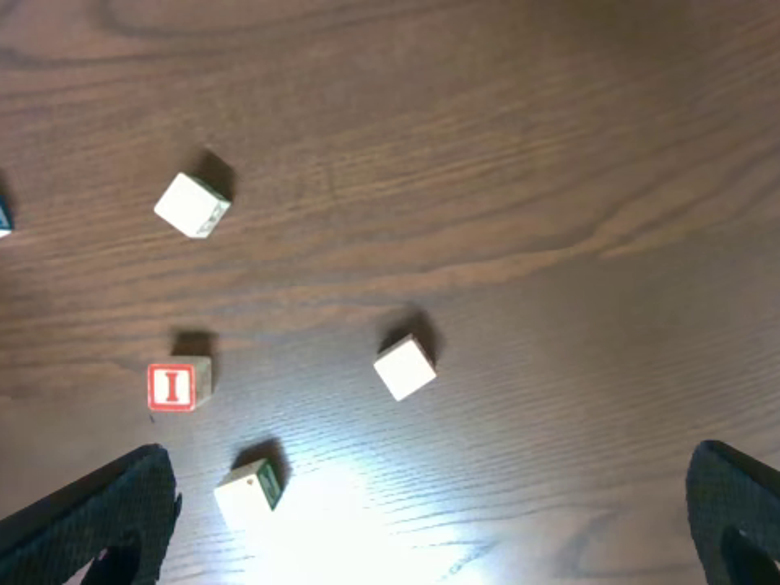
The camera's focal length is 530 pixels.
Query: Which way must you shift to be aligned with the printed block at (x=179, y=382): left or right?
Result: left
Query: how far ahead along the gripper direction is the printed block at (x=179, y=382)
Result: ~212 millimetres
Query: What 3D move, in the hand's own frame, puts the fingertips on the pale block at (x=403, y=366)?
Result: left: 14 millimetres, down: 116 millimetres, forward: 219 millimetres
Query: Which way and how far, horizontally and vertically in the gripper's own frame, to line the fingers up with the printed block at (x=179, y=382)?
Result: left: 159 millimetres, down: 125 millimetres
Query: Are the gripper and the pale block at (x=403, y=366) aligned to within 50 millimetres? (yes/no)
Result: no
